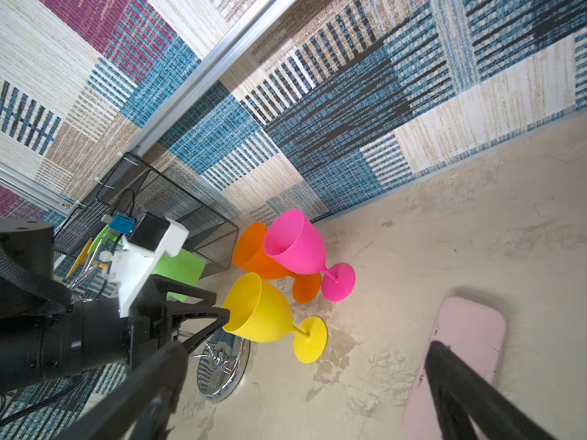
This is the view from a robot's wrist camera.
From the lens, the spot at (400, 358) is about 34 centimeters away.
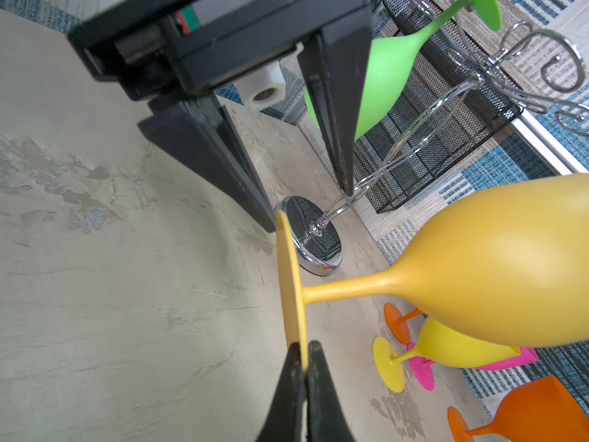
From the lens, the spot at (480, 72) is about 28 centimeters away.
